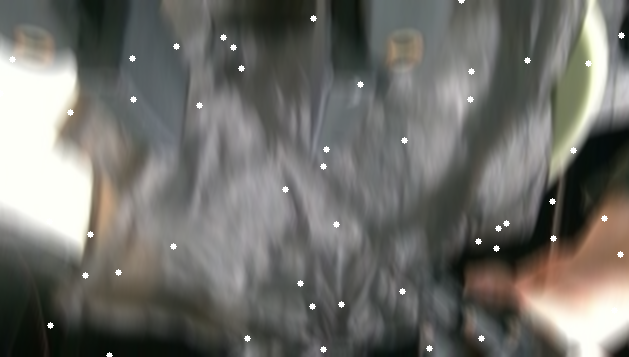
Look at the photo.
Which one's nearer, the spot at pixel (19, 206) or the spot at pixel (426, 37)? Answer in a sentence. Of the spot at pixel (19, 206) and the spot at pixel (426, 37), nearest the camera position is the spot at pixel (426, 37).
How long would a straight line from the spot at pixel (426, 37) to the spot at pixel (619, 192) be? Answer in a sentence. The spot at pixel (619, 192) lies at a distance from the spot at pixel (426, 37) of about 13.7in.
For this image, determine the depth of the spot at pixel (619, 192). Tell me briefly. The camera depth at the spot at pixel (619, 192) is 13.4in.
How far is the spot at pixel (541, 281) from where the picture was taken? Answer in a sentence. From the lens, the spot at pixel (541, 281) is about 12.3in away.
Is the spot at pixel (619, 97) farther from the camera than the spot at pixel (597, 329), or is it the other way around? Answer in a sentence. Measured from the camera, the farther of the spot at pixel (619, 97) and the spot at pixel (597, 329) is the spot at pixel (619, 97).
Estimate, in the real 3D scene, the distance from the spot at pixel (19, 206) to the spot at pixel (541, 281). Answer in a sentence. Taking depth into account, the spot at pixel (19, 206) and the spot at pixel (541, 281) are 20.3in apart.
